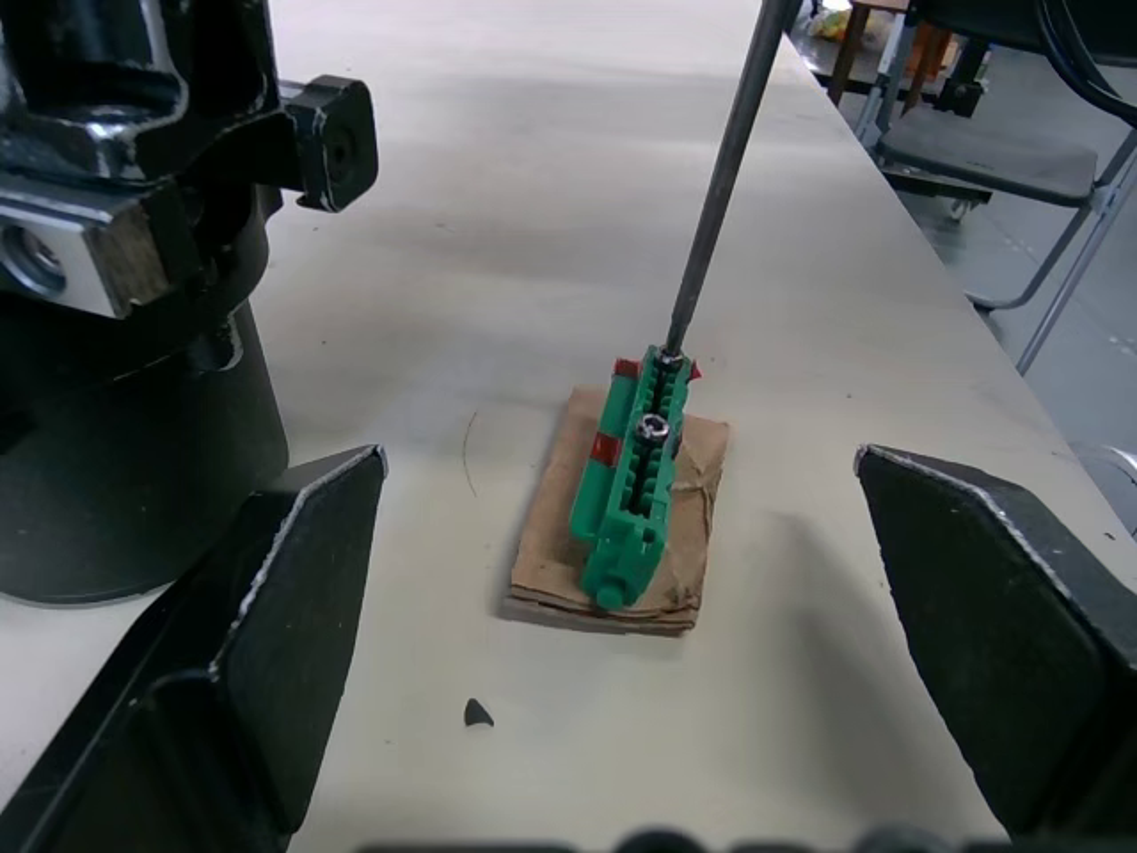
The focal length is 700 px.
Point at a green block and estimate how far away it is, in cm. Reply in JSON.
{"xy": [622, 507], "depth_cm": 9.1}
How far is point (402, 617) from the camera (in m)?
0.10
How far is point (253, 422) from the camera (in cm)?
10.2
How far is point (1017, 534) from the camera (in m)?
0.07
